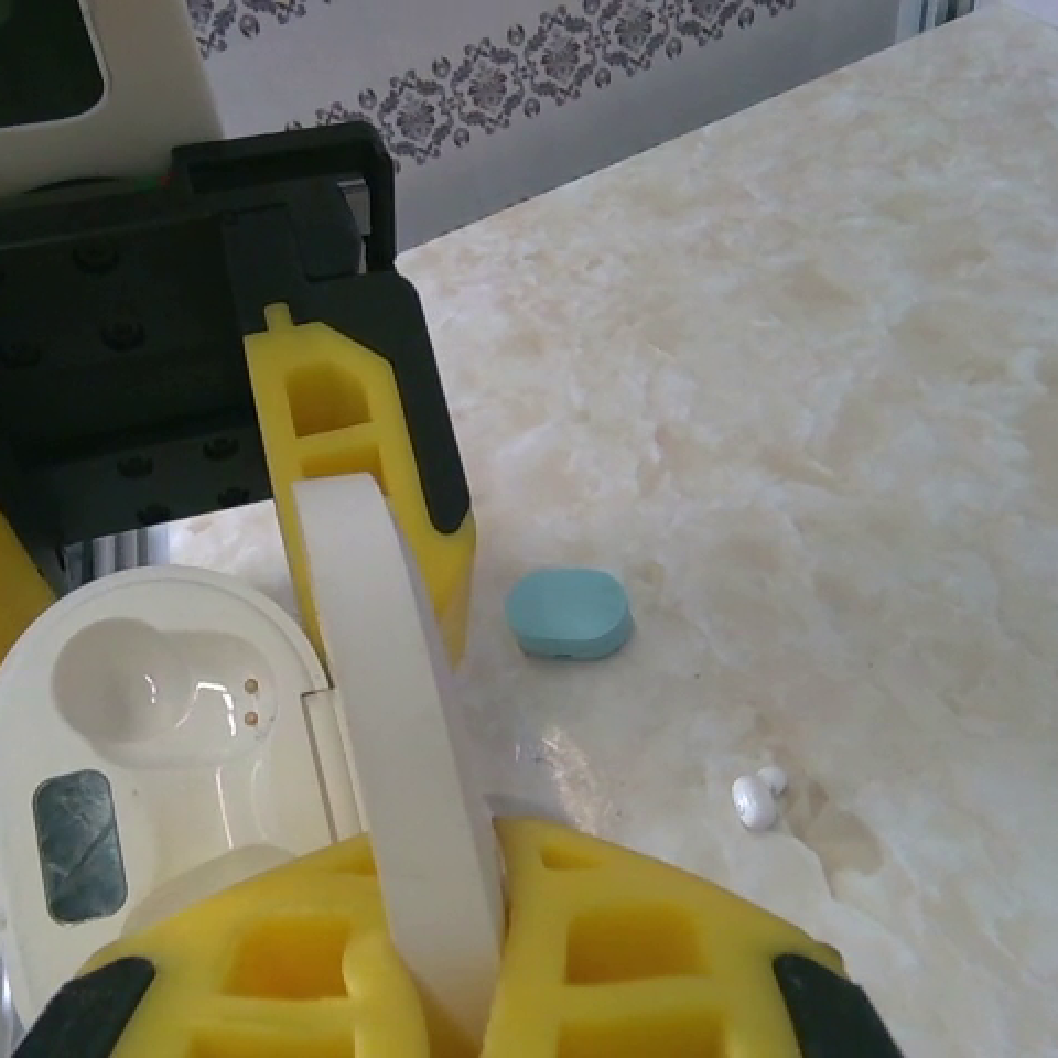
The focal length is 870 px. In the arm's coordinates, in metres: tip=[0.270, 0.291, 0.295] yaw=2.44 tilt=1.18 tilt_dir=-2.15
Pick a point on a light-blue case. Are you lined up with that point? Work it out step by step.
Light-blue case: pixel (565, 613)
Going straight down, the gripper lands at: (440, 865)
Offset right in the image ≈ -0.008 m, ignoring height (the point only appears right of the landing spot because of the viewpoint)
Offset up in the image ≈ 0.206 m
Image right, in the arm's axes = (cos(yaw), sin(yaw)) = (cos(2.44), sin(2.44)) = (-0.764, 0.645)
Image up, in the arm's axes = (-sin(yaw), cos(yaw)) = (-0.645, -0.764)
Move = offset right * image right + offset up * image up = -0.008 * (-0.764, 0.645) + 0.206 * (-0.645, -0.764) = (-0.127, -0.163) m
Target = tip + move = (0.270, 0.291) + (-0.127, -0.163) = (0.143, 0.128) m
Distance to move = sqrt((-0.127)^2 + (-0.163)^2) = 0.207 m
Lined up (within 0.02 m)? 0.207 >= 0.02, so no
